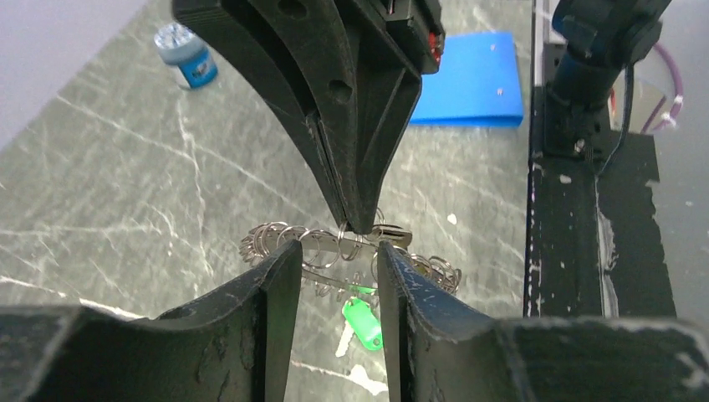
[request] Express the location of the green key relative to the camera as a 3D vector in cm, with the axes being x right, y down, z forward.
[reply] (1.5, 11.5, 31.1)
